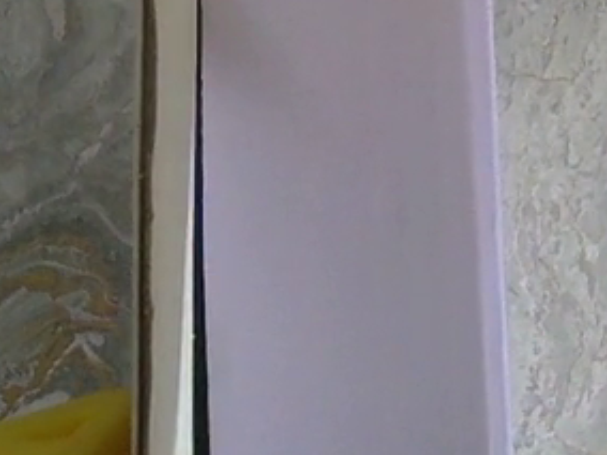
**Question:** How far does the spot at pixel (x=417, y=285) lie from the point of view of this shot? Tell me briefly.
**Answer:** 4.0 in or so.

**Question:** distance camera the spot at pixel (x=387, y=377)
Tell me briefly.
**Answer:** 3.9 in from the camera.

**Question:** Depth of the spot at pixel (x=26, y=50) from the viewer? Tell me briefly.
**Answer:** About 9.7 in.

**Question:** Distance between the spot at pixel (x=90, y=122) and the spot at pixel (x=387, y=377) please
Tell me briefly.
**Answer:** 6.7 in

**Question:** What's the depth to the spot at pixel (x=270, y=167)? Tell me briefly.
**Answer:** 4.0 in from the camera.

**Question:** I want to know how far the spot at pixel (x=135, y=58) is from the camera. Tell me briefly.
**Answer:** About 9.7 in from the camera.

**Question:** How far is the spot at pixel (x=270, y=167) away from the spot at pixel (x=417, y=285)? Tell me briefly.
**Answer:** Roughly 0.9 in in a straight line.

**Question:** Depth of the spot at pixel (x=516, y=37) from the viewer? Tell me briefly.
**Answer:** Somewhere near 9.7 in.

